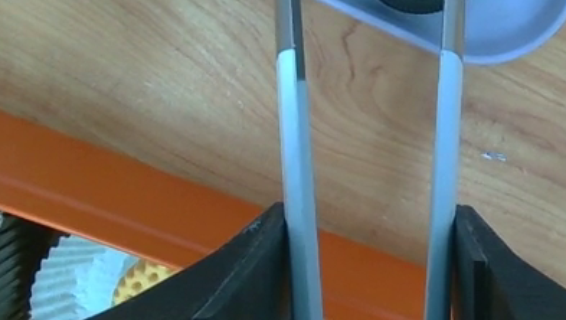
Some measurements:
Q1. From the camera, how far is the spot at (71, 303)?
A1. 25 centimeters.

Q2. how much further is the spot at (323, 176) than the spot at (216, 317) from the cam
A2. 15 centimeters.

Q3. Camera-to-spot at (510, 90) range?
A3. 22 centimeters.

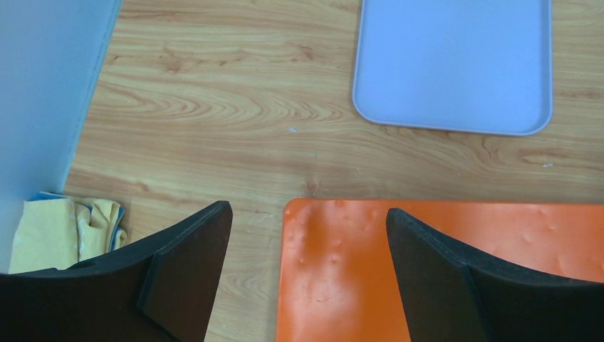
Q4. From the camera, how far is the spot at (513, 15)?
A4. 37 centimeters.

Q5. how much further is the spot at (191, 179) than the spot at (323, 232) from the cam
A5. 9 centimeters.

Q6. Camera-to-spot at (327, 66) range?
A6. 39 centimeters.

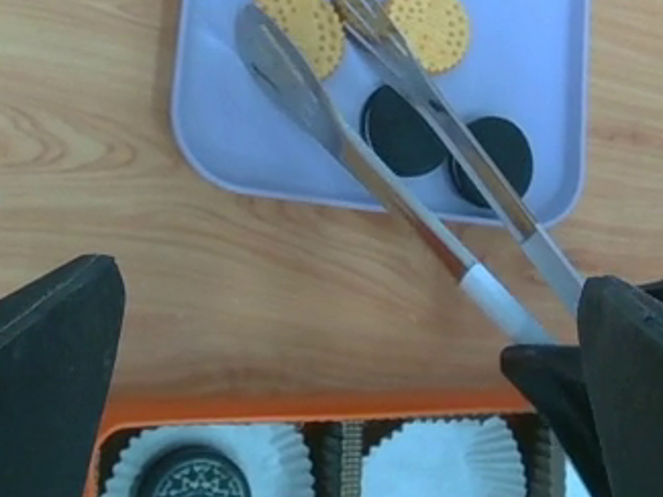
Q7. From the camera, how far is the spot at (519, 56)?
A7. 46 centimeters.

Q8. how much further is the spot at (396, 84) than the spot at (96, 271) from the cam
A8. 28 centimeters.

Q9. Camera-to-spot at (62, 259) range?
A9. 36 centimeters.

